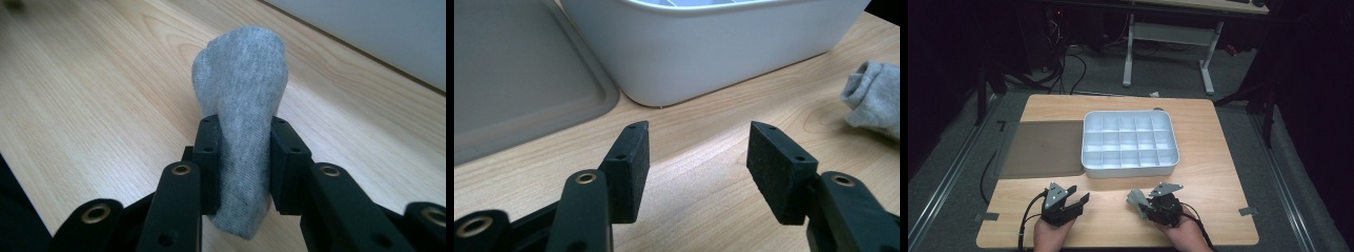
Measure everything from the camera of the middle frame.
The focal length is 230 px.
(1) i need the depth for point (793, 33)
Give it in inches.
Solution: 8.0 in
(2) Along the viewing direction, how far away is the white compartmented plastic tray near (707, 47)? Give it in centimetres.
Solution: 15.5 cm
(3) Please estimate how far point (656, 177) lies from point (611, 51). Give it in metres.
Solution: 0.092 m
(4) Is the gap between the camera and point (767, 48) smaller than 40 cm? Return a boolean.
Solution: True
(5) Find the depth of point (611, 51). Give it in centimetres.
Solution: 16.0 cm
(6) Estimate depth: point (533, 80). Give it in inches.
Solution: 6.9 in
